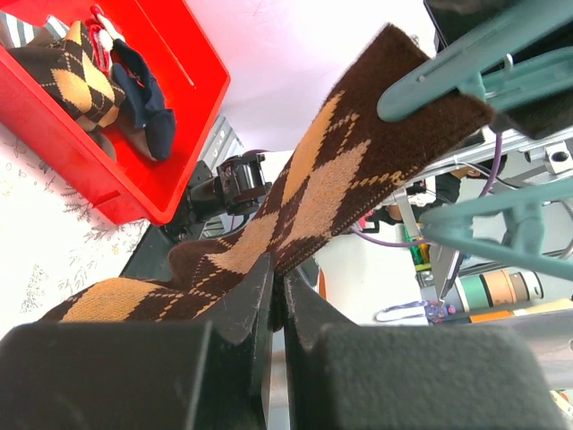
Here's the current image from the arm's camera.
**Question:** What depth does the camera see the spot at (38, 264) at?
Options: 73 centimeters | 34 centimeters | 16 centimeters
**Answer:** 34 centimeters

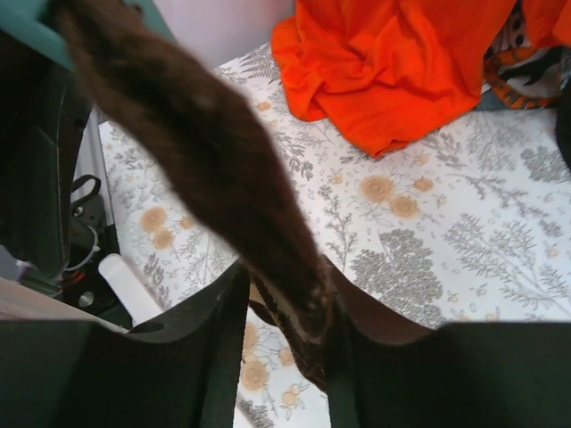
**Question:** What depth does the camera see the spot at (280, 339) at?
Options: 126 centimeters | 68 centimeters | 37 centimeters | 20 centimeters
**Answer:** 37 centimeters

